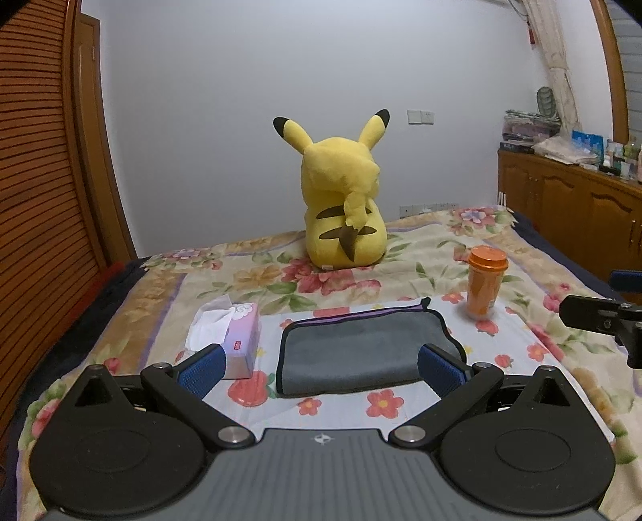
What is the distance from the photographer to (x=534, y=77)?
1.381 metres

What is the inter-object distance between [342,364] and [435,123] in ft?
5.620

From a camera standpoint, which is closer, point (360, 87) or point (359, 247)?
point (359, 247)

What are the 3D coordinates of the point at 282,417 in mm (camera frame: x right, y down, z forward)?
(-59, 198, 390)

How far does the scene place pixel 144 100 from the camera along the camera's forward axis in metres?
1.345

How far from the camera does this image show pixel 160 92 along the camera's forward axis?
1343 mm

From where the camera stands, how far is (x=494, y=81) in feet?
4.710

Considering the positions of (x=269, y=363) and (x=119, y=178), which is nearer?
(x=269, y=363)

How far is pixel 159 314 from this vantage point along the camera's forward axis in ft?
2.188

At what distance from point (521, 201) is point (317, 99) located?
1406mm

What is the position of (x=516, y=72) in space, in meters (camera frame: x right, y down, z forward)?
(1.340, -1.439, 1.383)

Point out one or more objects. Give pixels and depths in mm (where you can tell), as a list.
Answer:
- wooden wardrobe (40,201)
- orange lidded cup (484,283): 496 mm
- grey towel (361,352): 484 mm
- yellow plush toy (345,201): 744 mm
- pink tissue box (236,341): 464 mm
- wooden cabinet (569,216): 1154 mm

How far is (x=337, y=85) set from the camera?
146.3cm

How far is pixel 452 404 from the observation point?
7.1 centimetres

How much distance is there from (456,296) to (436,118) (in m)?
1.463

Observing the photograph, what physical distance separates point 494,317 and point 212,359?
22.67 inches

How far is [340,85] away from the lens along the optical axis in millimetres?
1467

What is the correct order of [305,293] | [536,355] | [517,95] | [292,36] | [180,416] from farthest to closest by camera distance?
[517,95] > [292,36] > [305,293] > [536,355] > [180,416]
